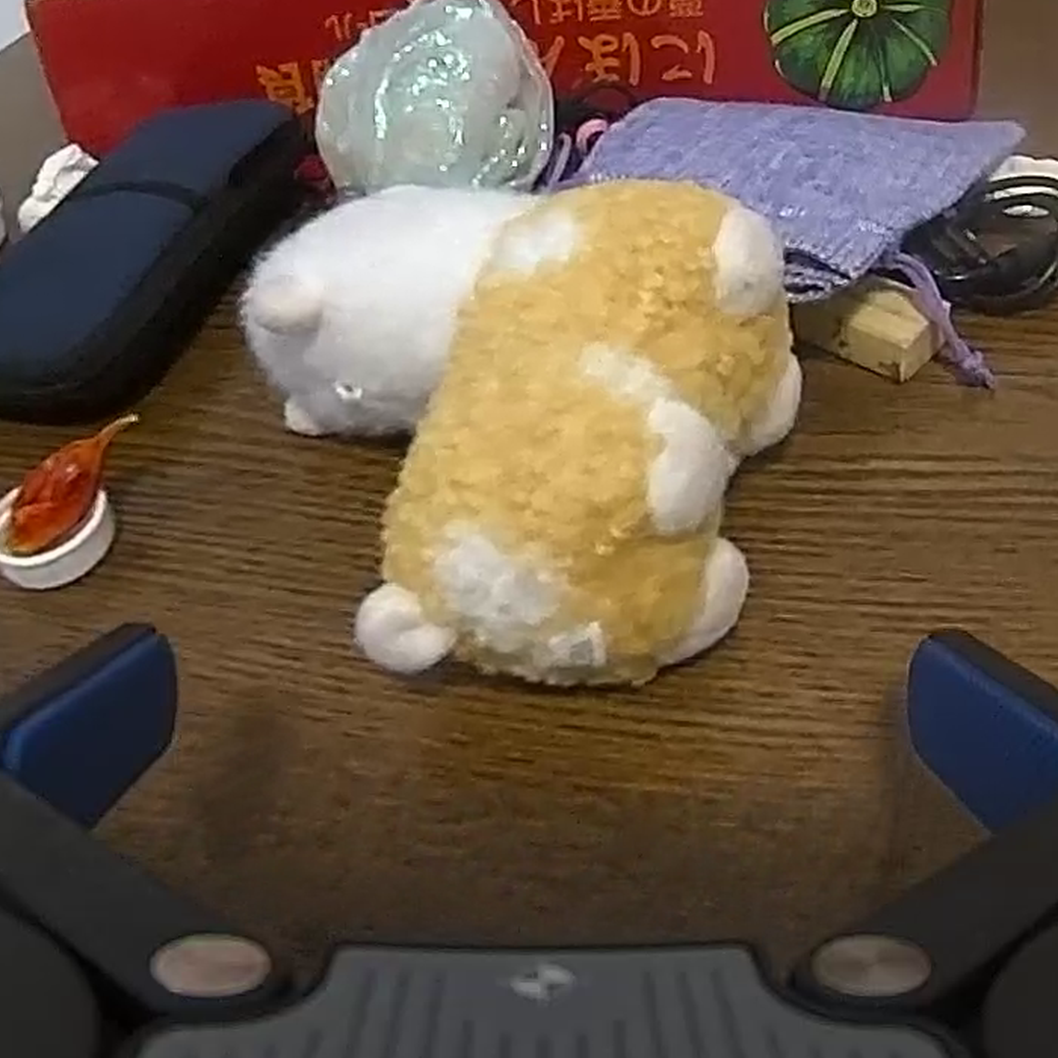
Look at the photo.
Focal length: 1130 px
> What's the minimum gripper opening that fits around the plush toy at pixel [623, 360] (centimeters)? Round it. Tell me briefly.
My estimate is 5 centimetres.
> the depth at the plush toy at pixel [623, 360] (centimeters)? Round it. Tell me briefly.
It's roughly 18 centimetres from the lens.
